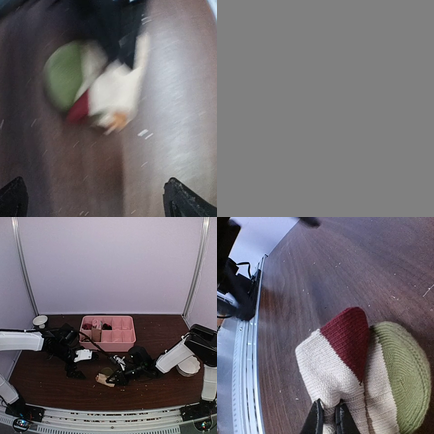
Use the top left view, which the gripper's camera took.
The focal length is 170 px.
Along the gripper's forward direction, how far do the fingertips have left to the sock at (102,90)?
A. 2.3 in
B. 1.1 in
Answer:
A.
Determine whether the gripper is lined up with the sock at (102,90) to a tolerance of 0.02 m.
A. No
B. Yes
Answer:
A.
